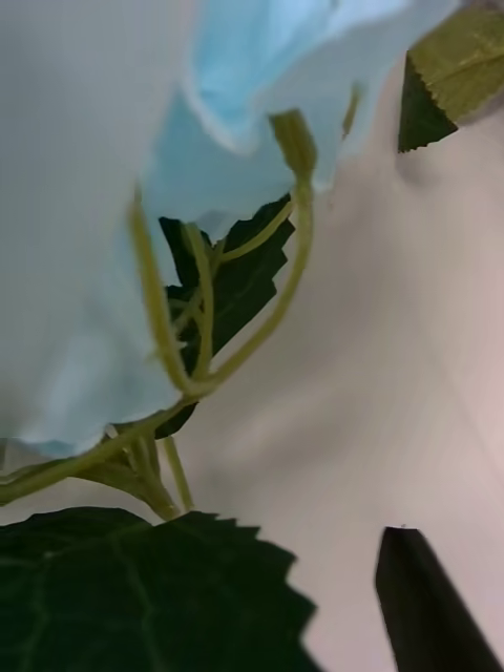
I want to know how far point (442,264) is from the camera.
Answer:
Around 140mm
Estimate the true distance between point (482,312) and point (480,530).
Answer:
Around 83mm
Range to point (230,393)?
Answer:
Around 123mm
how about point (457,242), is it farther than 70mm from the camera
Write 1 for yes and 0 for no.
Answer:
1
camera to point (482,312) distance pls
Answer:
Around 146mm
Looking at this photo, is point (480,530) farther from the camera than point (275,415)? Write 1 for yes and 0 for no.
Answer:
1
